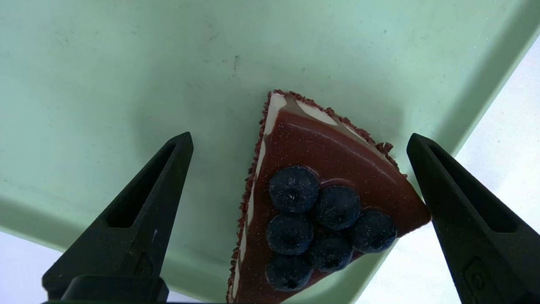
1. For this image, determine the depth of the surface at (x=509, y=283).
Approx. 6.1 centimeters.
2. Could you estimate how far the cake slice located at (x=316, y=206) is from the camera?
Approx. 9.2 centimeters.
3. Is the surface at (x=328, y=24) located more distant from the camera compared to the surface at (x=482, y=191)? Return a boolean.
True
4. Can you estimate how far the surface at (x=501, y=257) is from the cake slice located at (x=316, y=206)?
Approx. 4.8 centimeters.
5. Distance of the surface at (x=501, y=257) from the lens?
Approx. 6.4 centimeters.
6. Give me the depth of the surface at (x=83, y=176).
Approx. 13.6 centimeters.
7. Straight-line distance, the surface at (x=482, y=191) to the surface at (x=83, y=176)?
Approx. 16.2 centimeters.
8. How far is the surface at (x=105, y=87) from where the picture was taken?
Approx. 12.5 centimeters.
